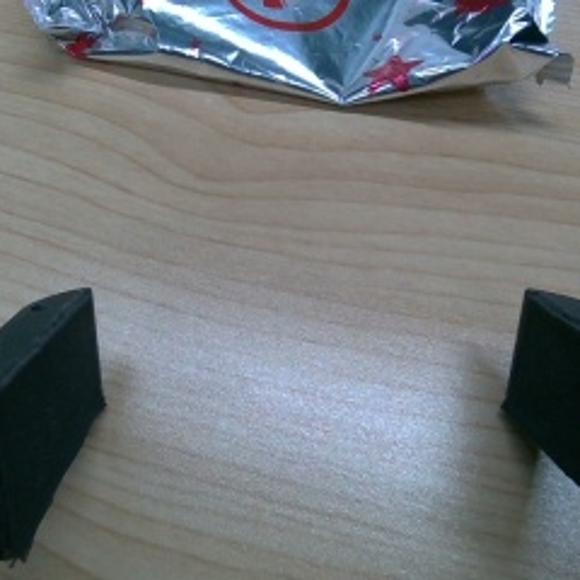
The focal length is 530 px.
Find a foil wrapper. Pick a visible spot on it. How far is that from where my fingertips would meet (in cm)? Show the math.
Where the fingertips would meet: pixel (298, 330), depth ≈ 11.2 cm
Foil wrapper: pixel (339, 51), depth ≈ 13.9 cm
Forward = object depth − fingertip depth = 13.9 − 11.2 = 2.7 cm
Right of the fingertips ≈ 1.3 cm
Down from the fingertips ≈ -7.2 cm
Distance = √(forward² + right² + down²) = √(2.7² + 1.3² + (-7.2)²) = 7.8 cm
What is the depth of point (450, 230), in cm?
12.0
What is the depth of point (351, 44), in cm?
13.9
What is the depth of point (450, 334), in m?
0.108
